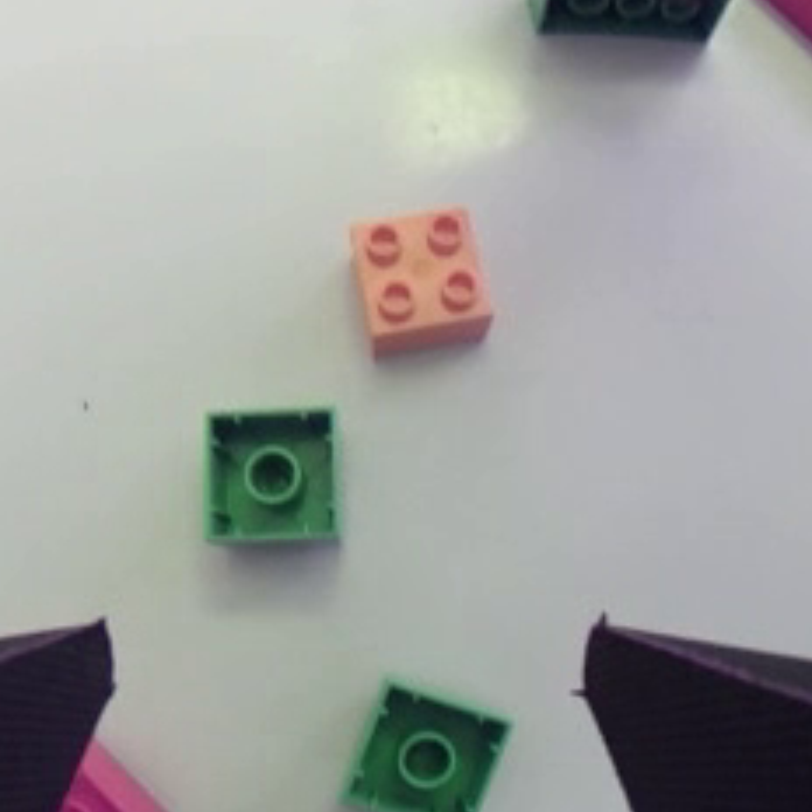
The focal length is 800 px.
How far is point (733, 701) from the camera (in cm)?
7.2
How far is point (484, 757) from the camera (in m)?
0.18
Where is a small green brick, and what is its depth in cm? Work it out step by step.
Position in the image: (274, 449)
Edges: (273, 411), (273, 540)
Size in pixels = 540 - 411 = 129 px
Real size ≈ 3.1 cm
Distance = focal length · real size / size in pixels = 800 · 3.1 / 129 = 19.2 cm
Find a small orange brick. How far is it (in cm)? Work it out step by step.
Position in the image: (421, 274)
Edges: (408, 213), (434, 344)
Size in pixels = √((434 - 408)² + (344 - 213)²) = 134 px
Real size ≈ 3.4 cm
Distance = focal length · real size / size in pixels = 800 · 3.4 / 134 = 20.3 cm
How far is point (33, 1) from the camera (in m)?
0.25
